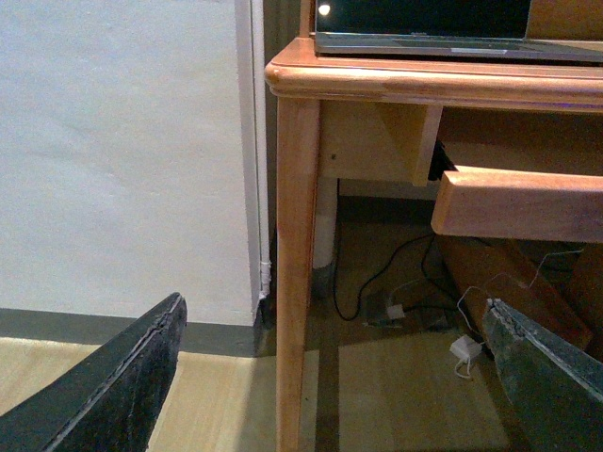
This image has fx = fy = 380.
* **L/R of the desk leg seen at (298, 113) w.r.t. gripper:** left
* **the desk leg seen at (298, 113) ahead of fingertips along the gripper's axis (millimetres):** 273
